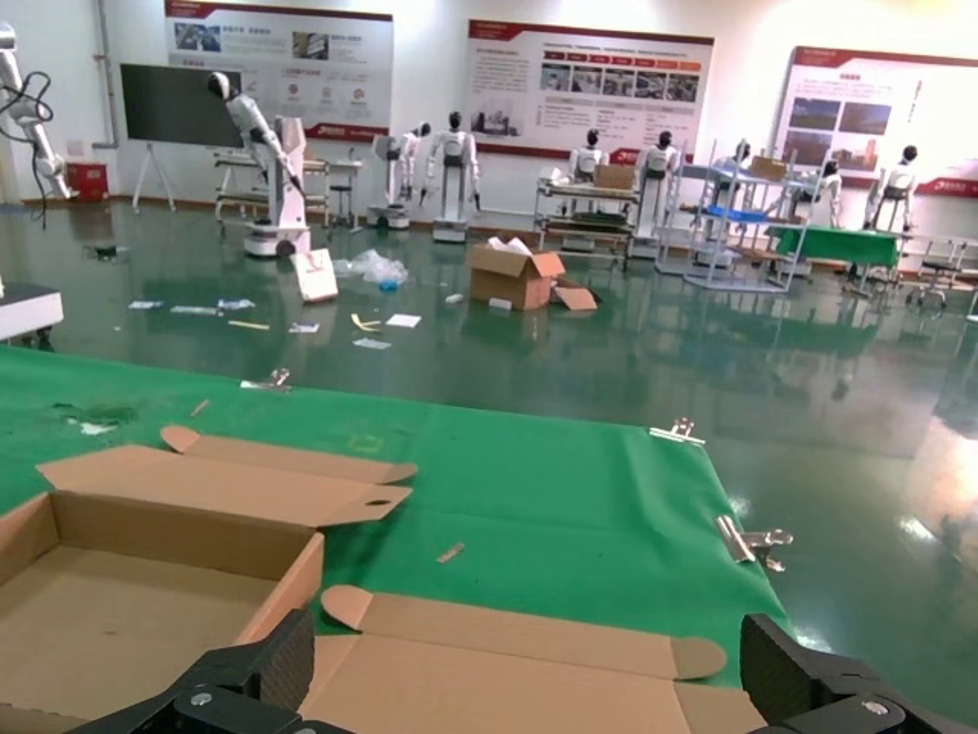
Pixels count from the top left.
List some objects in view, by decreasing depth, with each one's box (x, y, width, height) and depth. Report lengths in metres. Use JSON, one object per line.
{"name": "red box", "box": [66, 164, 42, 38], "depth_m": 6.300}
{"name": "black display screen", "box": [121, 64, 120, 84], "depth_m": 6.044}
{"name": "white humanoid robot", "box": [368, 122, 63, 107], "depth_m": 6.036}
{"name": "wall poster board", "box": [466, 20, 248, 144], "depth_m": 5.999}
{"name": "wall poster board", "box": [165, 0, 228, 142], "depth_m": 5.998}
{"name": "white humanoid robot", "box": [562, 128, 46, 124], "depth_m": 5.975}
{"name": "white humanoid robot", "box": [420, 112, 61, 131], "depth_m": 5.926}
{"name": "white humanoid robot", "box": [633, 132, 47, 125], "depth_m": 5.864}
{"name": "wall poster board", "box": [775, 47, 203, 150], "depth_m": 5.690}
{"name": "white humanoid robot", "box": [863, 145, 55, 87], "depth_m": 5.634}
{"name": "green tablecloth", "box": [772, 226, 127, 42], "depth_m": 5.167}
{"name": "clear plastic bag", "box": [333, 249, 75, 35], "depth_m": 5.008}
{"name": "white humanoid robot", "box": [208, 72, 102, 185], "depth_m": 4.745}
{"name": "open cardboard box", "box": [466, 245, 98, 65], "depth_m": 4.492}
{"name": "white humanoid robot", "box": [0, 23, 73, 320], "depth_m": 2.757}
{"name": "metal binder clip", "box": [649, 417, 55, 28], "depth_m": 0.897}
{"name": "green tablecloth", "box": [0, 347, 785, 338], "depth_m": 0.635}
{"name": "metal binder clip", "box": [717, 515, 76, 57], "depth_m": 0.611}
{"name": "open cardboard box", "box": [0, 427, 416, 307], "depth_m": 0.505}
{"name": "open cardboard box", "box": [300, 586, 466, 148], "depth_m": 0.429}

